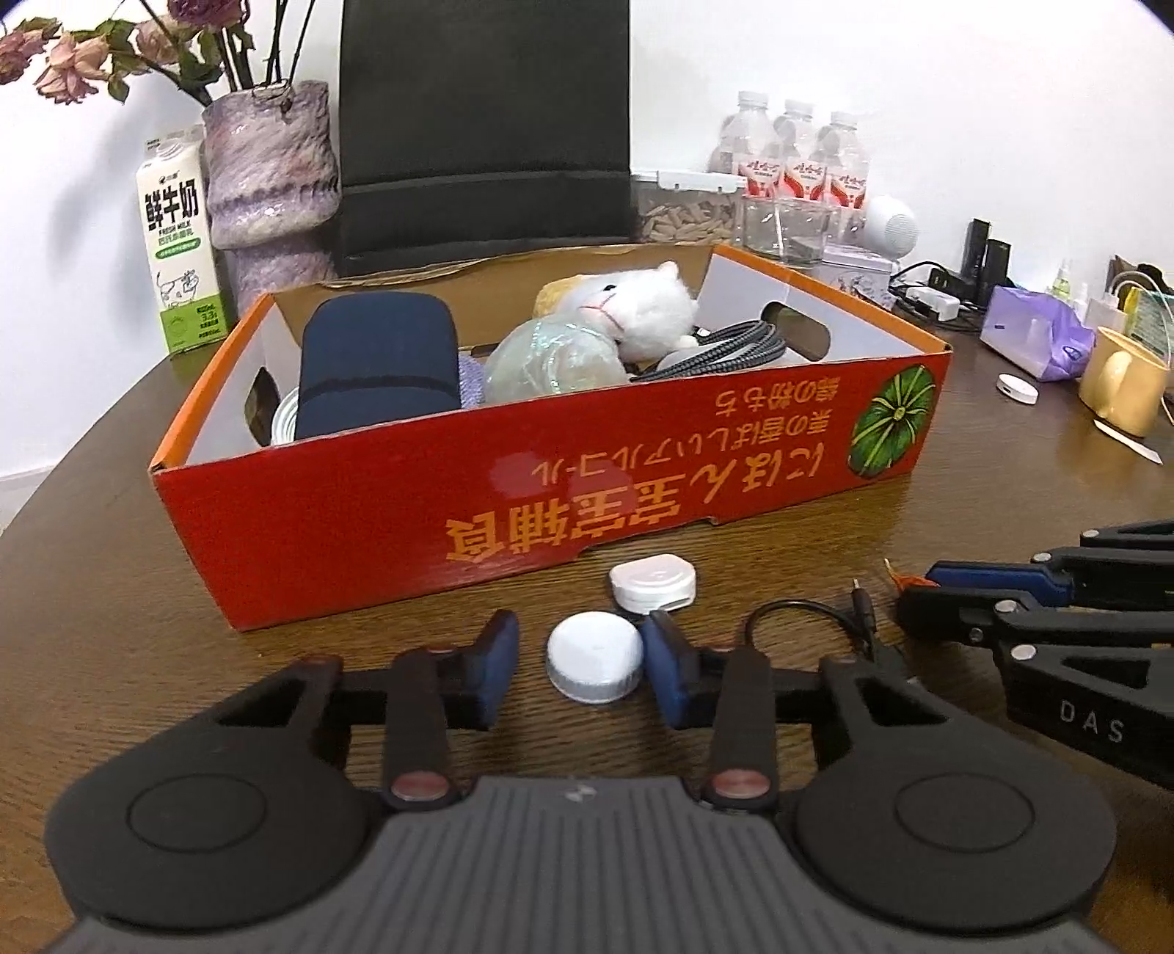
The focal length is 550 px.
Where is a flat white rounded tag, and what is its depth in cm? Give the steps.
Position in the image: (652, 581)
Endpoints: (612, 593), (696, 576)
Span in the image = √((696 - 612)² + (593 - 576)²) = 86 px
Physical span ≈ 2.8 cm
Depth = focal length · physical span / span in the image = 550 · 2.8 / 86 = 17.9 cm
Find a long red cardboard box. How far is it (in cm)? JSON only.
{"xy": [513, 505], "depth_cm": 17.2}
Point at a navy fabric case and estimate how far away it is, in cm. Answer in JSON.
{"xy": [378, 362], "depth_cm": 21.1}
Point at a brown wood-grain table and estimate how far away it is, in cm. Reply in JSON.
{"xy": [808, 512], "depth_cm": 22.6}
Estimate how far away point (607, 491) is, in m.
0.18
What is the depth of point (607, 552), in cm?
20.4
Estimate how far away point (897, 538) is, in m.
0.21
